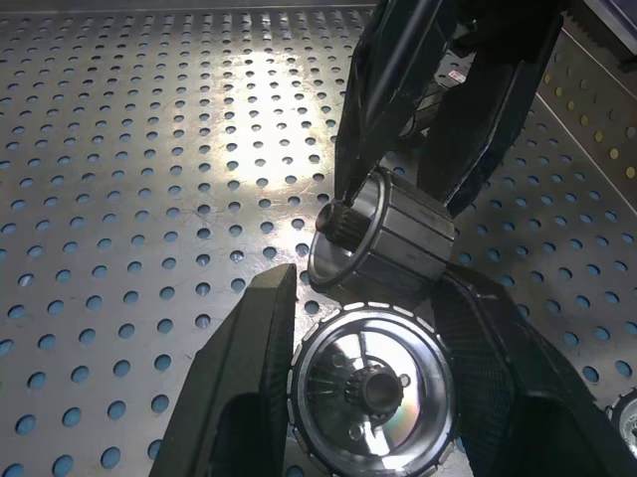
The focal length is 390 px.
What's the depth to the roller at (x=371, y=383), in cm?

7.7cm

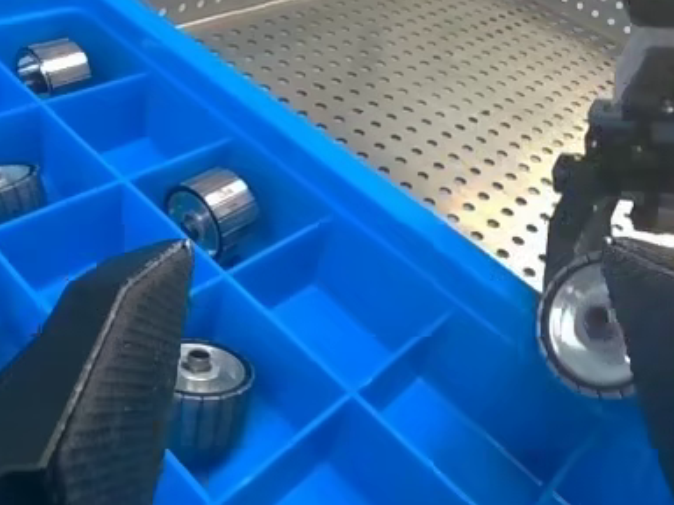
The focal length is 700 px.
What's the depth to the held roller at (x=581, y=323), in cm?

17.4cm

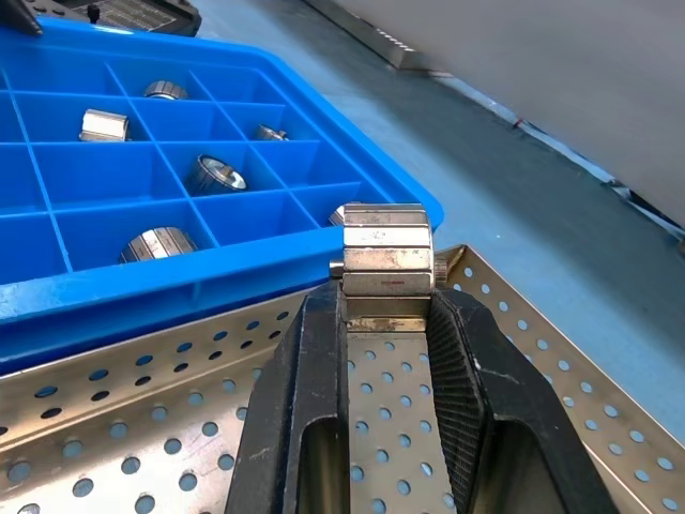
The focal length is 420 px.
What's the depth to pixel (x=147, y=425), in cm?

15.5cm

